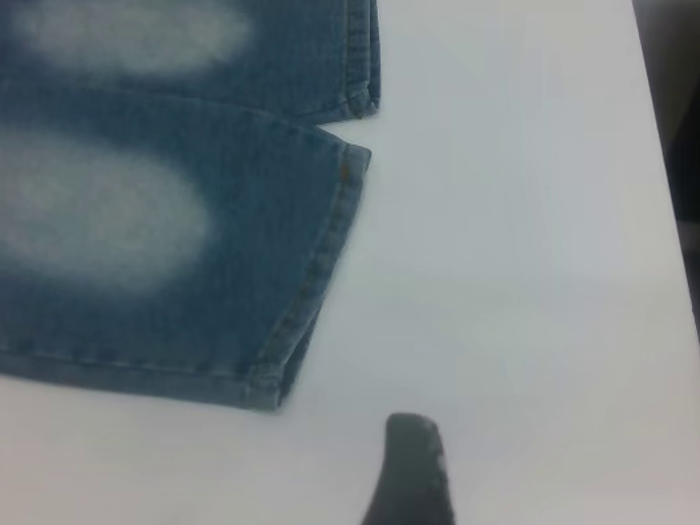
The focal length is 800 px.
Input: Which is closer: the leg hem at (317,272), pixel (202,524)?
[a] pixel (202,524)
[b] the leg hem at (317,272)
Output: a
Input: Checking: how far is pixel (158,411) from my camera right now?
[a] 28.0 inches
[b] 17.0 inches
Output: b
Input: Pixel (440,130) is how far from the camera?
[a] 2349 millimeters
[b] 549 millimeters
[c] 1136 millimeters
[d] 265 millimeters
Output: b
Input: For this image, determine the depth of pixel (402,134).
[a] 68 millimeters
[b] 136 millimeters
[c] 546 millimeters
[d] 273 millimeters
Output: c
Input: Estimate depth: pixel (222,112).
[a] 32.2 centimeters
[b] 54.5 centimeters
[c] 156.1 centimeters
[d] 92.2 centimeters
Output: b
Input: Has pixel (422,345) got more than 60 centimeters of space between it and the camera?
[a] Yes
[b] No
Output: b
